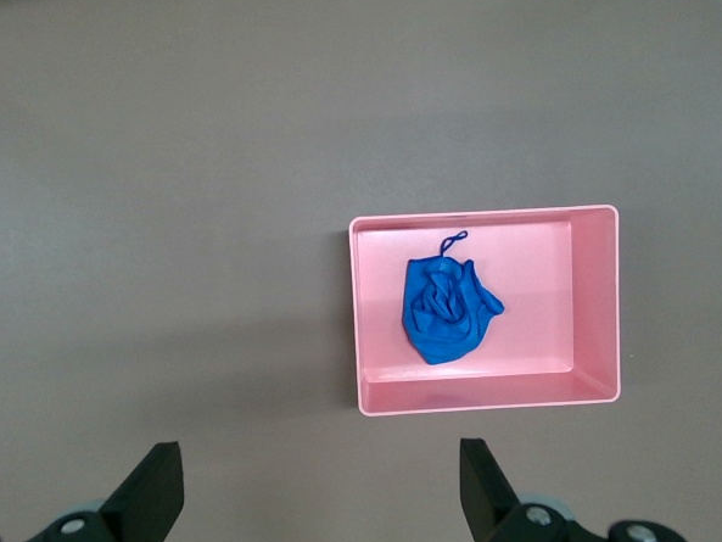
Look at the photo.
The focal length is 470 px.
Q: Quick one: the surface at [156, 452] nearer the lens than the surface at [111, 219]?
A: Yes.
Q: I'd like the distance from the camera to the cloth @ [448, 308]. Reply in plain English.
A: The distance from the camera to the cloth @ [448, 308] is 626 mm.
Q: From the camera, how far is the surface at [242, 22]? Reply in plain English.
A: The surface at [242, 22] appears at a camera distance of 634 mm.
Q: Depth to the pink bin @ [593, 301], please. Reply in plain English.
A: From the lens, the pink bin @ [593, 301] is about 616 mm away.
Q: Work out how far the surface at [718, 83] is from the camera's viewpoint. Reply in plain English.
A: The distance from the camera to the surface at [718, 83] is 651 mm.
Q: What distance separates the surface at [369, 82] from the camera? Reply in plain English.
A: The distance between the lens and the surface at [369, 82] is 642 mm.
